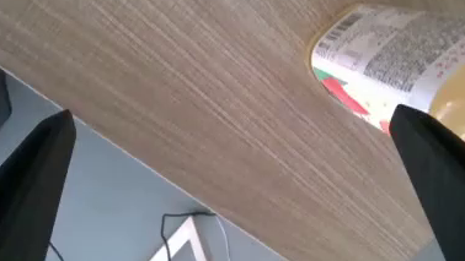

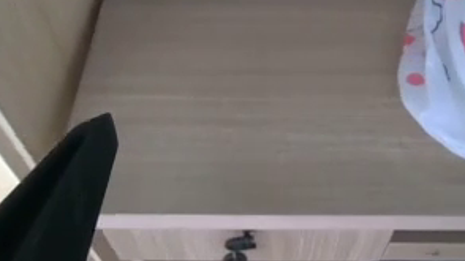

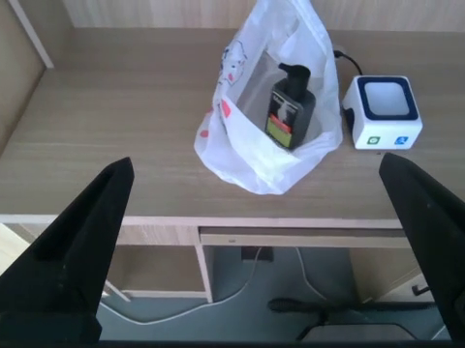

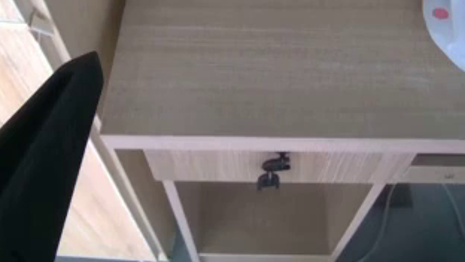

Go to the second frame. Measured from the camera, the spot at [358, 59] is 54.3 centimetres away.
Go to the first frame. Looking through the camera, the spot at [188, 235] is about 106.8 centimetres away.
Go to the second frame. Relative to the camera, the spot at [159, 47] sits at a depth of 56.2 centimetres.
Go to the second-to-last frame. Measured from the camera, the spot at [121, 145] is 51.4 centimetres away.
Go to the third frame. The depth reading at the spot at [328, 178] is 49.0 centimetres.
